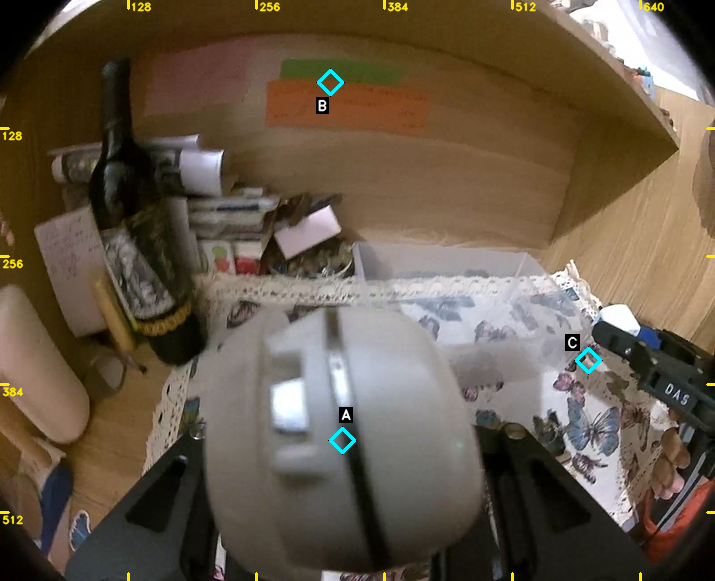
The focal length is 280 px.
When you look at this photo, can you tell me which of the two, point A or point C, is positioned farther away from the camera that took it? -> point C
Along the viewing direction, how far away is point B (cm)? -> 26.5 centimetres
